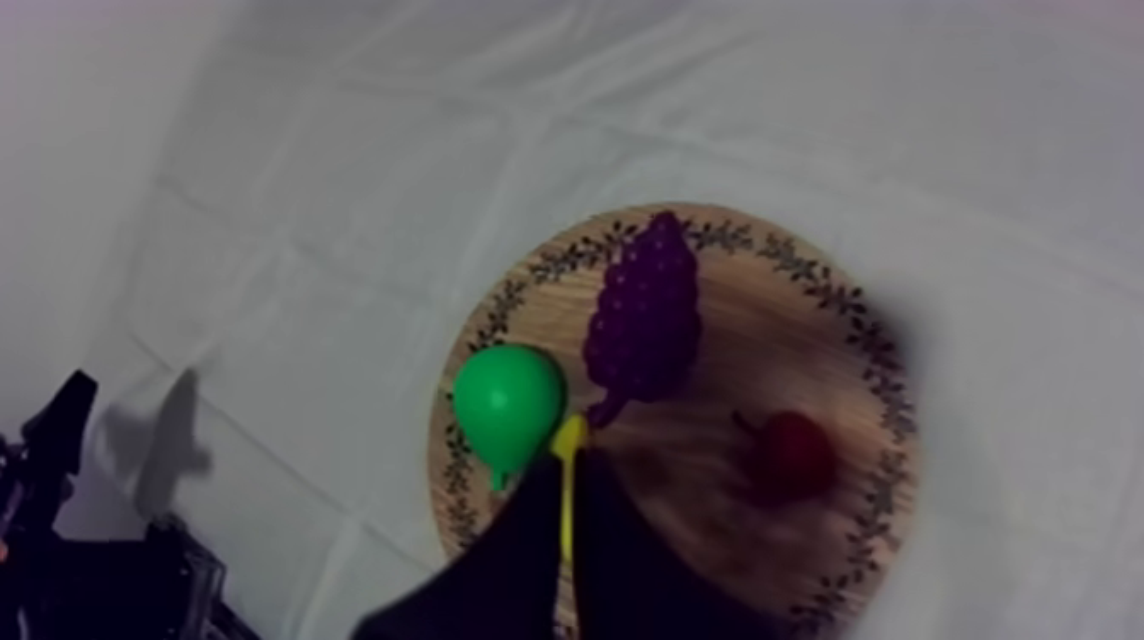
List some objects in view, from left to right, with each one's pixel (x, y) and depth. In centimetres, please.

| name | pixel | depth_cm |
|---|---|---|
| green toy pear | [508, 400] | 38.0 |
| purple toy grapes | [646, 325] | 36.9 |
| round wooden plate | [785, 329] | 38.3 |
| red toy cherry | [790, 458] | 33.1 |

